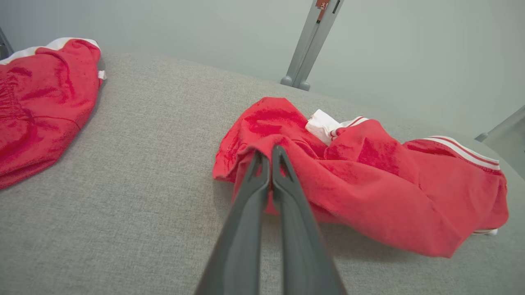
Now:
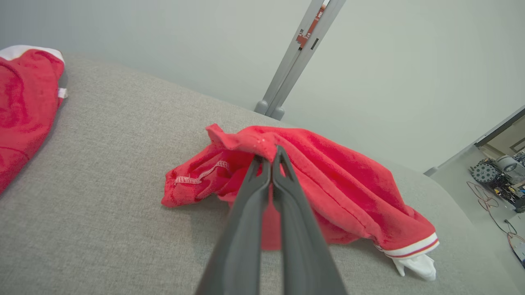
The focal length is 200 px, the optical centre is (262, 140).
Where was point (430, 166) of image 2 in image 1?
[479, 131]
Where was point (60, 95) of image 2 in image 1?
[100, 76]
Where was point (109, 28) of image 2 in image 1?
[135, 23]
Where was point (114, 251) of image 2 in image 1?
[157, 200]
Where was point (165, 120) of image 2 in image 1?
[192, 92]
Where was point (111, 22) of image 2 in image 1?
[136, 17]
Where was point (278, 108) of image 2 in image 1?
[303, 82]
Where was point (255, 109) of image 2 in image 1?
[280, 82]
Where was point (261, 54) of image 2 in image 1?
[281, 27]
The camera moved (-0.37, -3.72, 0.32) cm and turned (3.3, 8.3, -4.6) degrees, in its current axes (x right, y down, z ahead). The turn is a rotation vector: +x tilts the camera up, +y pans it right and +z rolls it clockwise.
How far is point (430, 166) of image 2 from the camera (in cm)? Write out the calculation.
Match in image 1: (479, 131)
Lens distortion: too large to triangulate
Estimated depth ≈ 100.2 cm
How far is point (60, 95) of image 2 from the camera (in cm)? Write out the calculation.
Match in image 1: (100, 76)
Lens distortion: too large to triangulate
Estimated depth ≈ 23.2 cm
